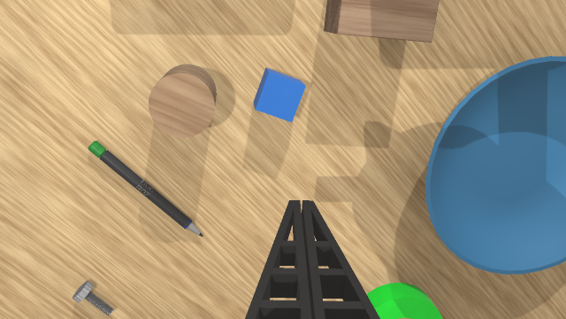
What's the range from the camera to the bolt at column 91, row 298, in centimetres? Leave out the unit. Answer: 31.7
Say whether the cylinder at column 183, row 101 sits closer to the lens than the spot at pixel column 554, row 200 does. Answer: Yes.
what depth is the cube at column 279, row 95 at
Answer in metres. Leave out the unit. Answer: 0.276
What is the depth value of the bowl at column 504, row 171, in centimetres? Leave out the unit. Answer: 33.0
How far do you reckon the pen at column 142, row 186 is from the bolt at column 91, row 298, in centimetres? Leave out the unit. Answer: 8.8
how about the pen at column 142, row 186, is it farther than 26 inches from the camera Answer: No.
